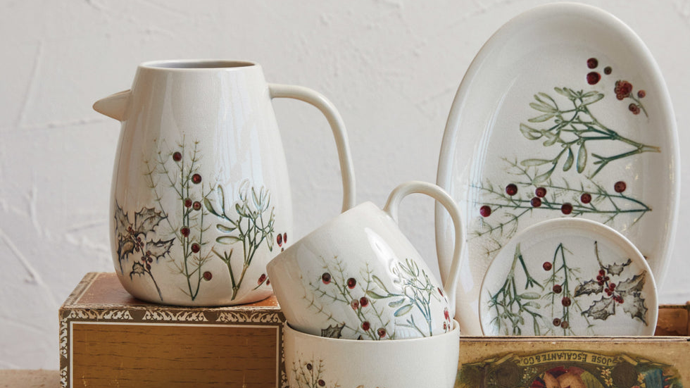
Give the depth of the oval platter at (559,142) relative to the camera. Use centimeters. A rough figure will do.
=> approximately 104 cm
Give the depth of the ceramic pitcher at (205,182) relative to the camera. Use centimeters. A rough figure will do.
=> approximately 95 cm
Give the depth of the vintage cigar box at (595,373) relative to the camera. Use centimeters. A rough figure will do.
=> approximately 95 cm
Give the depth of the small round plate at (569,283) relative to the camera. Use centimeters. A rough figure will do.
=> approximately 102 cm
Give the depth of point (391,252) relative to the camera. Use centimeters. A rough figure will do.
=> approximately 89 cm
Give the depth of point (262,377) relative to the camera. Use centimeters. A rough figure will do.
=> approximately 97 cm
